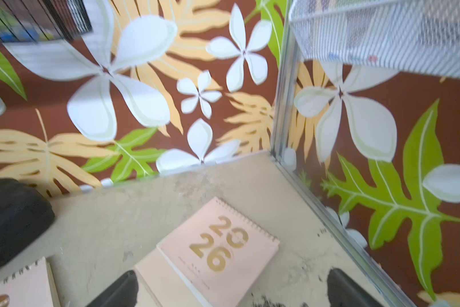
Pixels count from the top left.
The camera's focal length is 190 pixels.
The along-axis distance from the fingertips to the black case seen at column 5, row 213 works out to 6.8 inches.
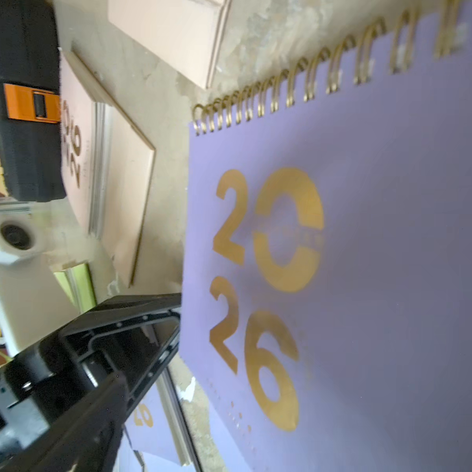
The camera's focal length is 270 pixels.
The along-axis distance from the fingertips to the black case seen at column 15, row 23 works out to 12.2 inches.
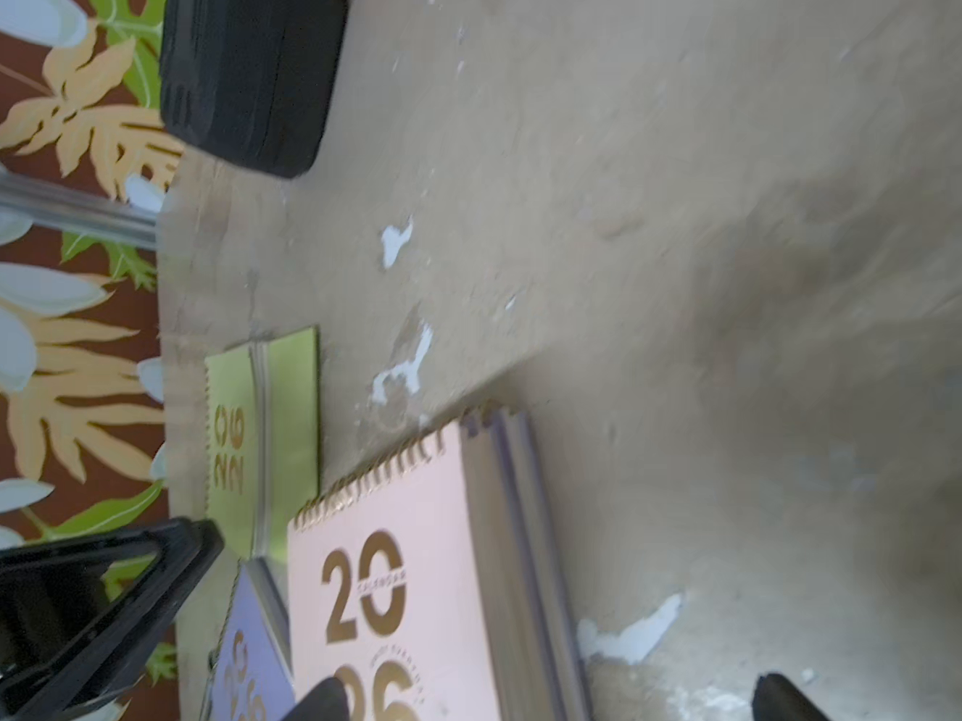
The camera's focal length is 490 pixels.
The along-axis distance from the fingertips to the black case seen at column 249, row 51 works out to 10.7 inches.
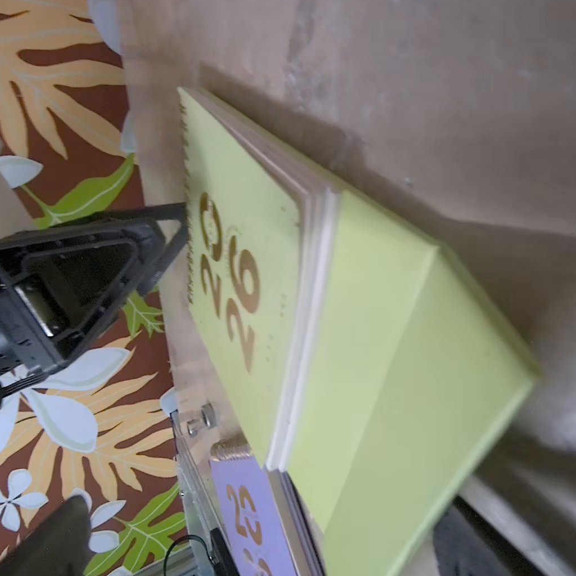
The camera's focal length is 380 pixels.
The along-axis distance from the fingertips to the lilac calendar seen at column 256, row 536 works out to 4.0 inches.
